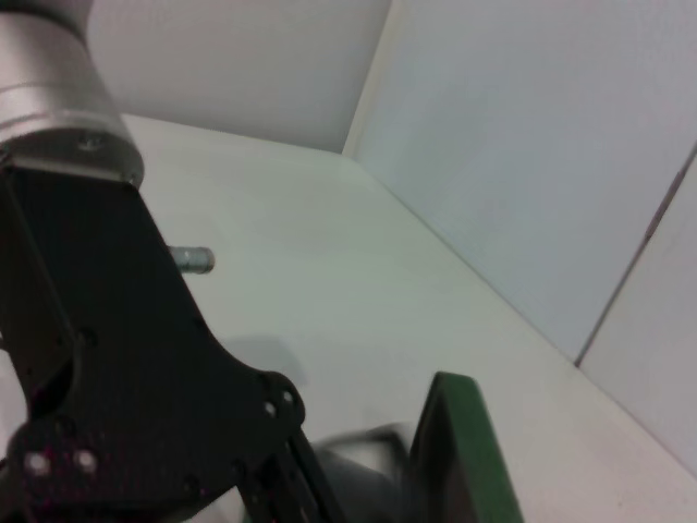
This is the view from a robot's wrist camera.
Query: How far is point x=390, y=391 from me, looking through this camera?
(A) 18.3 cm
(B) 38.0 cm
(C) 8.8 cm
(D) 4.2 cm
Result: (B) 38.0 cm
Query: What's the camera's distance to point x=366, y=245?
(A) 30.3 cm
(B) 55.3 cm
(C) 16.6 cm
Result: (B) 55.3 cm
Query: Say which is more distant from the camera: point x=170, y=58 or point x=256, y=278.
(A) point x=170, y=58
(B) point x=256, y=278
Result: (A) point x=170, y=58
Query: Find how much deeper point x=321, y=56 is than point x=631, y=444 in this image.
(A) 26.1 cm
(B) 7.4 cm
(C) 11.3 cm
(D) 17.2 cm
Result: (A) 26.1 cm
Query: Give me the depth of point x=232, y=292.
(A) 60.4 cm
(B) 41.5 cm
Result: (B) 41.5 cm
